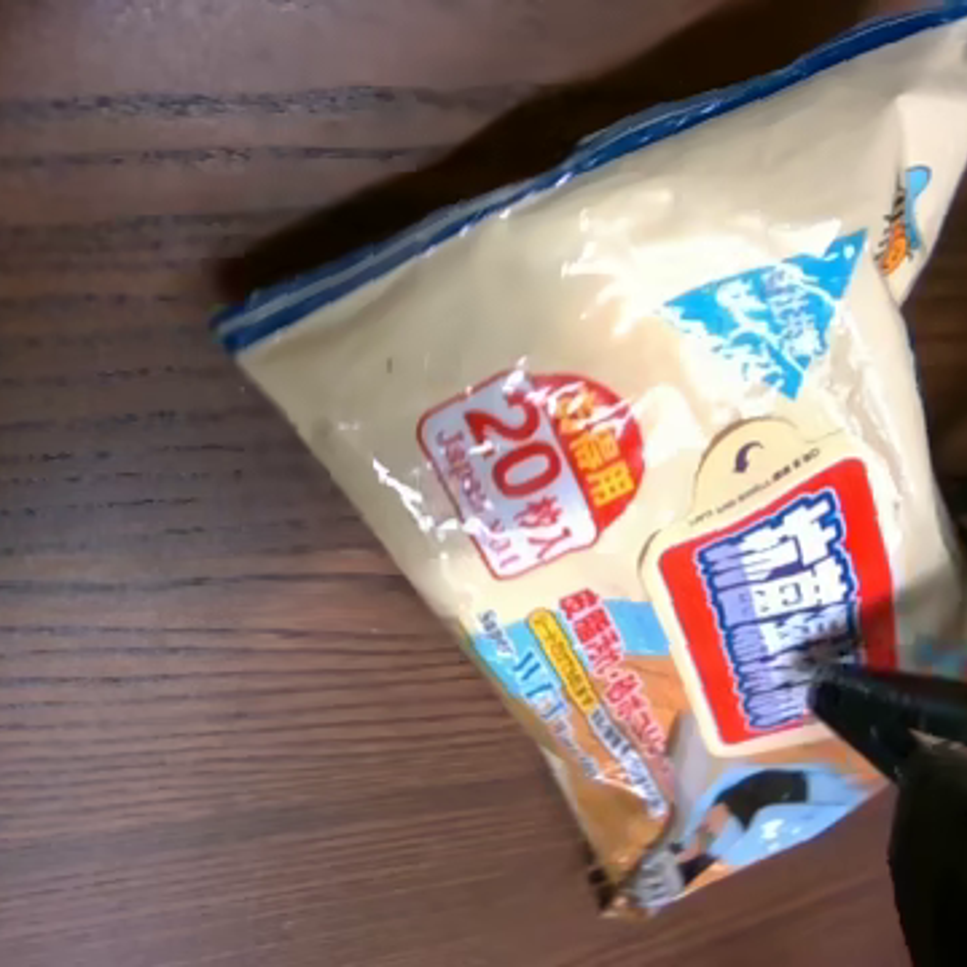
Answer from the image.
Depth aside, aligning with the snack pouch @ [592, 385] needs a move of 29 mm to the right and 25 mm up.
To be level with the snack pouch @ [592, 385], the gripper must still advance 62 mm.
